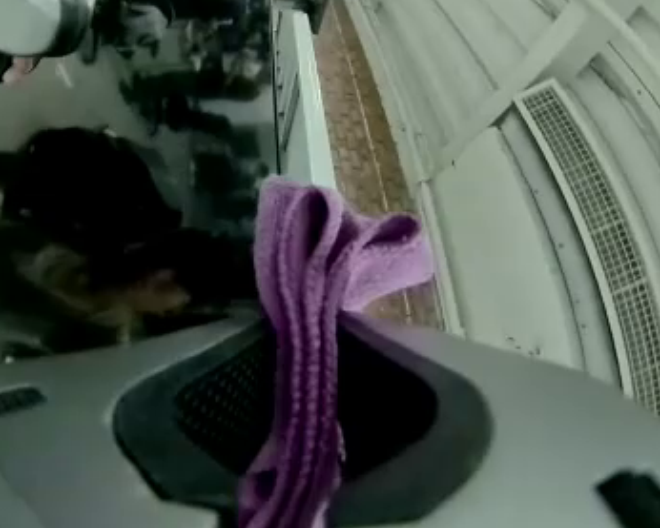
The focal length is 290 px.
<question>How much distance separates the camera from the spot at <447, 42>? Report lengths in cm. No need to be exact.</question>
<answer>136</answer>
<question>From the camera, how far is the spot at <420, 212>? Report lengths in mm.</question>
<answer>1369</answer>
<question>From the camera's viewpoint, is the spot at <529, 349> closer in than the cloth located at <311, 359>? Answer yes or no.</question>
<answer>no</answer>
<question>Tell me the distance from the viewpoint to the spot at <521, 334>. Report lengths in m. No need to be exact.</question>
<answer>0.90</answer>
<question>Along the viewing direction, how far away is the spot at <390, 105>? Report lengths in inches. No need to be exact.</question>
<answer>62</answer>
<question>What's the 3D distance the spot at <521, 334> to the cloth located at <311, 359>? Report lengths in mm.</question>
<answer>1050</answer>
